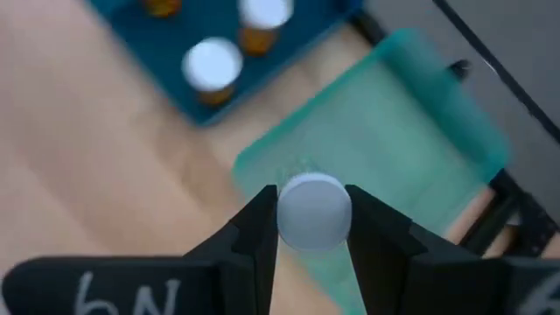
Operator: Locate a white-capped bottle and estimate the distance from the camera (centimetres).
Robot: (312, 211), 9.2 centimeters
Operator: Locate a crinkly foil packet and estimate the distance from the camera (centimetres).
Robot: There isn't a crinkly foil packet in this view.
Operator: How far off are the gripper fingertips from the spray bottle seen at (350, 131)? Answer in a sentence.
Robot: I can't spot any spray bottle.
